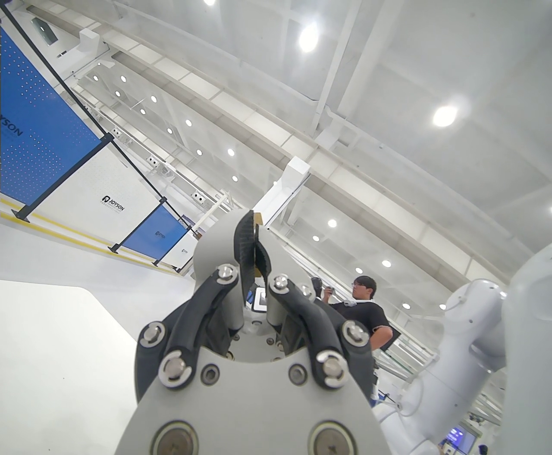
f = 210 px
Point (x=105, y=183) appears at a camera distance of 234 cm.
